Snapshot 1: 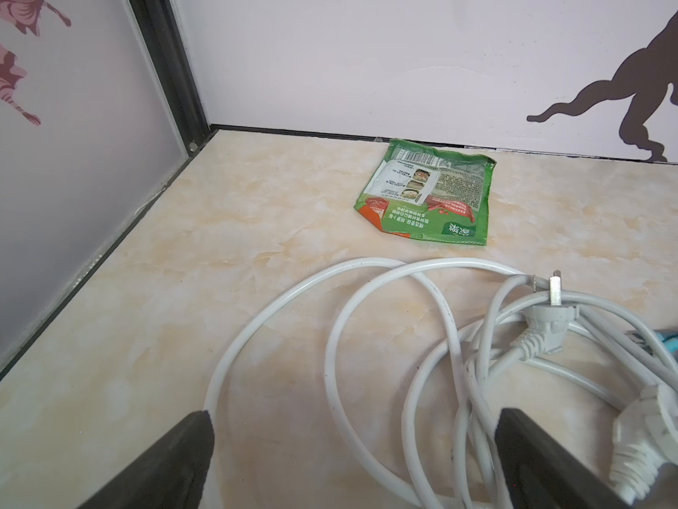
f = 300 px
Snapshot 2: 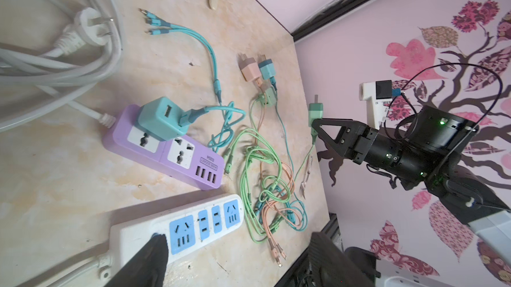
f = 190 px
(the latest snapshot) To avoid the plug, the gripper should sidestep right.
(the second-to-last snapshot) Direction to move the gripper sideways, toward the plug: right.
